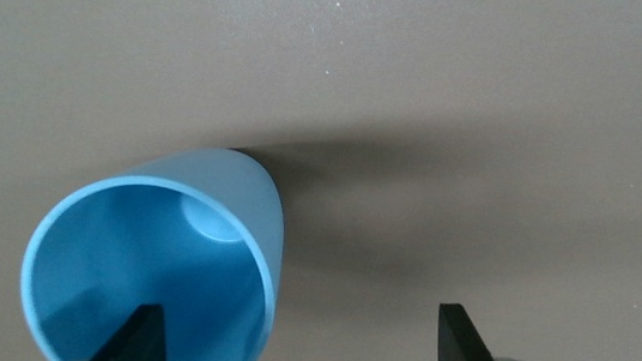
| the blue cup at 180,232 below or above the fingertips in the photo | Above. |
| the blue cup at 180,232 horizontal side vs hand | Left. |
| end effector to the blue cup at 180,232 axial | 7.6 centimetres. |
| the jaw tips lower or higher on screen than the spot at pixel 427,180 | Lower. |
